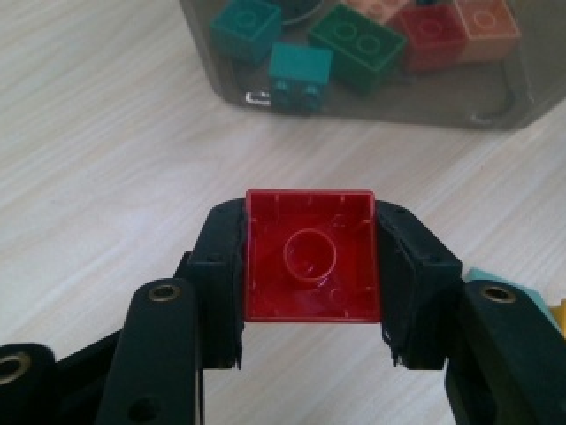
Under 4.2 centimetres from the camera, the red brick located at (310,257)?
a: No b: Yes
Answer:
a: No
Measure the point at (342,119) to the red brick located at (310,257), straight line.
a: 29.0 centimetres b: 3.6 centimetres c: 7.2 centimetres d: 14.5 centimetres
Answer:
d: 14.5 centimetres
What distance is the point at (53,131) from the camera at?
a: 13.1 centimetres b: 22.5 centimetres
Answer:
b: 22.5 centimetres
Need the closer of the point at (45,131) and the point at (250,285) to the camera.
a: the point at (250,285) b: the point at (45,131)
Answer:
a: the point at (250,285)
